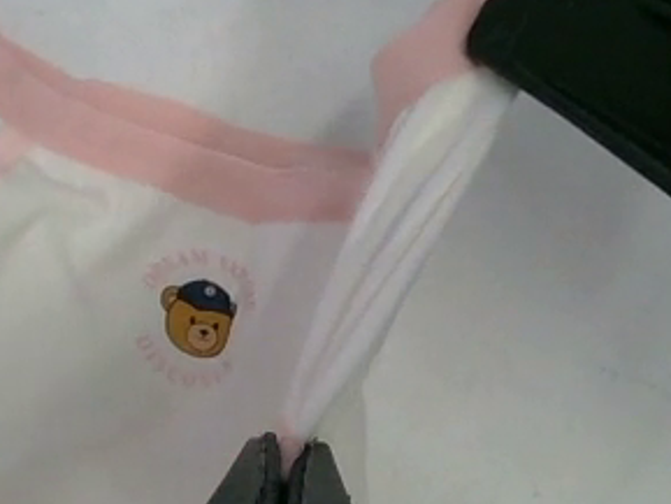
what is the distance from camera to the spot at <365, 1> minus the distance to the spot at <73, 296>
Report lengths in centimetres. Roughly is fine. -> 6
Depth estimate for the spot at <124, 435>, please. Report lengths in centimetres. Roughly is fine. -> 24
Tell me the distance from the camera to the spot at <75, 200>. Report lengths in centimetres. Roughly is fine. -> 25
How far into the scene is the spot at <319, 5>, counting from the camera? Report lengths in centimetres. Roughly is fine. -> 30
